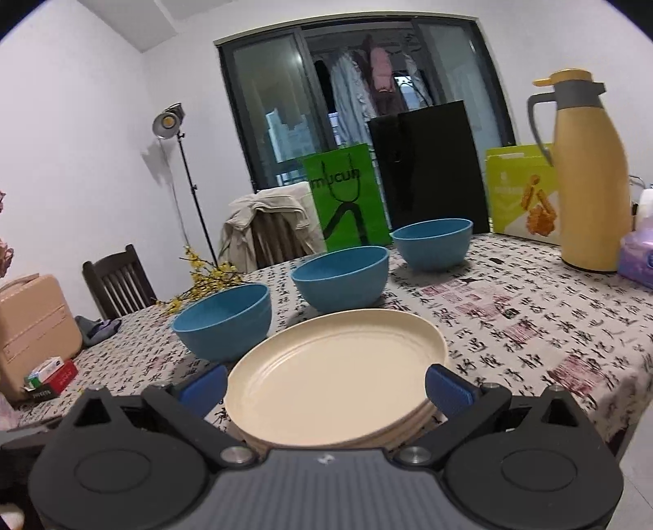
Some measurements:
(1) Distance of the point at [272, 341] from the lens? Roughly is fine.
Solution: Roughly 34 cm from the viewpoint.
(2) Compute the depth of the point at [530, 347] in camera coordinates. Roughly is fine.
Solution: 26 cm or so.
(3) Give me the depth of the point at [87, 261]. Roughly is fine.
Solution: 91 cm or so.
